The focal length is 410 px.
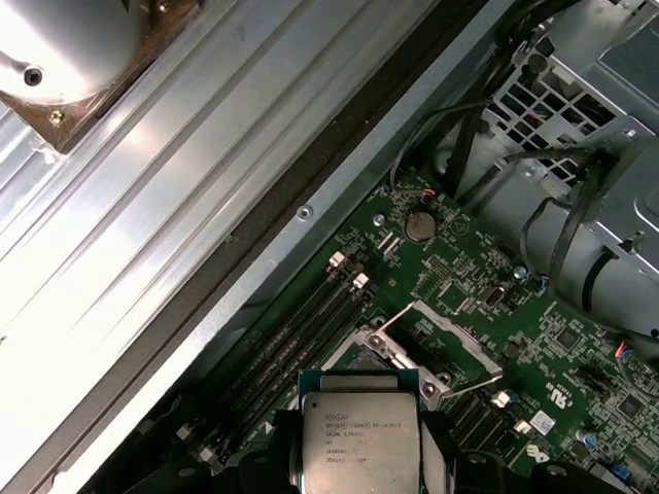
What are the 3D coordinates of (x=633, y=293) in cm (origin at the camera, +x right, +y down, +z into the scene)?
(20.9, 2.8, 27.7)

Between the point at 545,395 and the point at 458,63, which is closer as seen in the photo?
the point at 458,63

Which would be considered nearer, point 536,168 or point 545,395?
point 545,395

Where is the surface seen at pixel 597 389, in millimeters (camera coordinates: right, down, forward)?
(171, 87, 257)

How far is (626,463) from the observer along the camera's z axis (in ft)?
0.85

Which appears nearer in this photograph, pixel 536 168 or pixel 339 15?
pixel 536 168

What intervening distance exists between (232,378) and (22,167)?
235mm

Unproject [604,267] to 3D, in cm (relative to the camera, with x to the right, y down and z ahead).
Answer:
(18.9, 1.0, 27.6)

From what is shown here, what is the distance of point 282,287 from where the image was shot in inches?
10.76

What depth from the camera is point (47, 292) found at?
1.005ft

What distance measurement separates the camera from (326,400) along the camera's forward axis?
0.14 meters

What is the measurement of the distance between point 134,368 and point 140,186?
218mm

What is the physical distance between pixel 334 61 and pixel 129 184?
0.18 meters

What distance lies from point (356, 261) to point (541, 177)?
14.6cm

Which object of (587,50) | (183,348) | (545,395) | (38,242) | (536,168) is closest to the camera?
(183,348)

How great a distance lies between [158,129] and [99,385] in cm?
23.8

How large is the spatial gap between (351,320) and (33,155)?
0.914 feet

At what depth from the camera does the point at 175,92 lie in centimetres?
31.6

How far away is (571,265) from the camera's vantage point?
279 millimetres

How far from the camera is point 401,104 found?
0.13 meters

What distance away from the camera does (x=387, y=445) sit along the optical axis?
0.14 meters

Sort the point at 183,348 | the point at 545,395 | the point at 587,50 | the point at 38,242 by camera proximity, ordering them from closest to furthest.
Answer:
the point at 183,348
the point at 587,50
the point at 545,395
the point at 38,242

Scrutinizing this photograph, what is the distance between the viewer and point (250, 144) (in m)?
0.31
